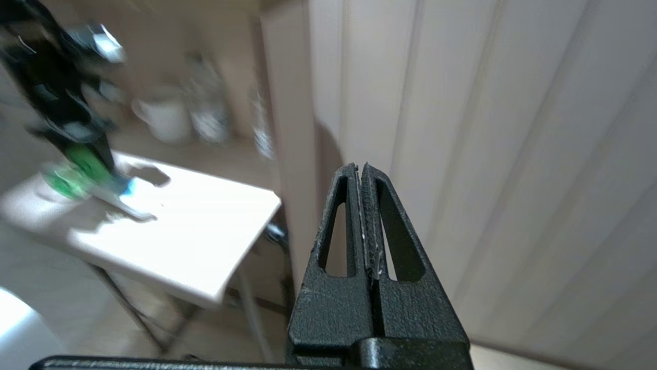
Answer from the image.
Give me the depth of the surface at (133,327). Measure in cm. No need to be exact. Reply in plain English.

Its depth is about 121 cm.

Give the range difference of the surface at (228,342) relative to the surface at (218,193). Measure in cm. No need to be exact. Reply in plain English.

It's 53 cm farther away.

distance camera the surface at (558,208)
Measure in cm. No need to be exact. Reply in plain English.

Close to 64 cm.

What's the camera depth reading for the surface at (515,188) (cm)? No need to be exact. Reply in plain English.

Maybe 64 cm.

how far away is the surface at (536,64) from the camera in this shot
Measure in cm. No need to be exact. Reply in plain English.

The camera is 50 cm from the surface at (536,64).

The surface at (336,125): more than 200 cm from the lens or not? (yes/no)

No.

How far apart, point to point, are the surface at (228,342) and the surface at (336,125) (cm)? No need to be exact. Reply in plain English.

Estimated: 91 cm.

